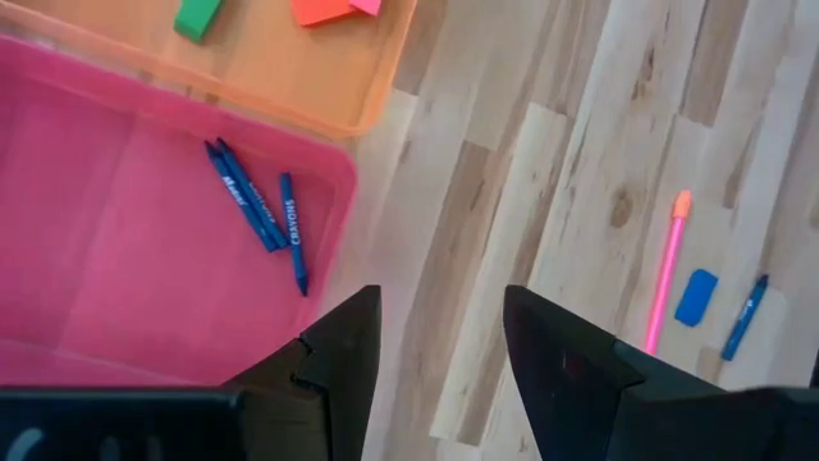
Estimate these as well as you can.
Q: Relative to the green eraser at (188, 26), does the gripper go toward or away from it when sliding slightly right in the camera's view?
A: away from
Q: After spinning the image half a turn, is the pink bin at (151, 300) on the left-hand side?
A: no
